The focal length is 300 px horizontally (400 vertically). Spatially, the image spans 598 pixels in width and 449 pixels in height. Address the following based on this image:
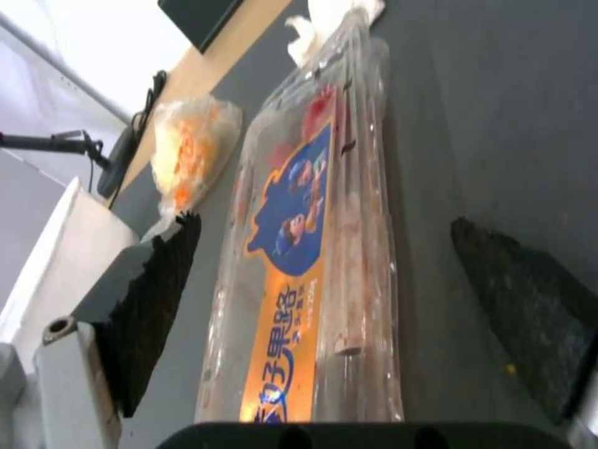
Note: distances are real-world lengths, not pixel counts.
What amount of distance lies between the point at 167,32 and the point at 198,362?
26.43 inches

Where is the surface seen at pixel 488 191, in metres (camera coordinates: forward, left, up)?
(0.127, -0.079, 0.011)

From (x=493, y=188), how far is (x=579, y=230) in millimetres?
30

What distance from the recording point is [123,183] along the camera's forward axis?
2.191 ft

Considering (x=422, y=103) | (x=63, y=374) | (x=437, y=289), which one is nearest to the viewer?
(x=63, y=374)

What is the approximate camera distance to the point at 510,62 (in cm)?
14.0

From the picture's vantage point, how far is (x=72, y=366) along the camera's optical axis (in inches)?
2.48

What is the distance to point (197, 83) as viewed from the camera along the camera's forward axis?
0.517 m

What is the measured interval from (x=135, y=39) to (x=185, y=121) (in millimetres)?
579

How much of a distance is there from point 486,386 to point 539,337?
31 millimetres

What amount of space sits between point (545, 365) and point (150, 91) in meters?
0.842

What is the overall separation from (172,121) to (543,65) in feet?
0.924

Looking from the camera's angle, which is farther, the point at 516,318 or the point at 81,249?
the point at 81,249

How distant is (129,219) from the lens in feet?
1.663

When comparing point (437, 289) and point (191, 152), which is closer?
point (437, 289)

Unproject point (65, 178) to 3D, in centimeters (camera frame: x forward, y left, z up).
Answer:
(104.9, 82.0, 12.2)

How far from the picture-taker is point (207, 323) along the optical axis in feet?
0.760

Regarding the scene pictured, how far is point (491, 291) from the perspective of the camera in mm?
100

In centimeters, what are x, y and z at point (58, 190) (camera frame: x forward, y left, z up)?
(105.2, 84.9, 9.2)

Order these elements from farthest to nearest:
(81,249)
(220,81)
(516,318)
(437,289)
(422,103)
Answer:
(220,81), (81,249), (422,103), (437,289), (516,318)

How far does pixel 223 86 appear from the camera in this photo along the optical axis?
395mm

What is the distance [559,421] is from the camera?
0.076 metres

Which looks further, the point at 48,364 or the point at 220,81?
the point at 220,81
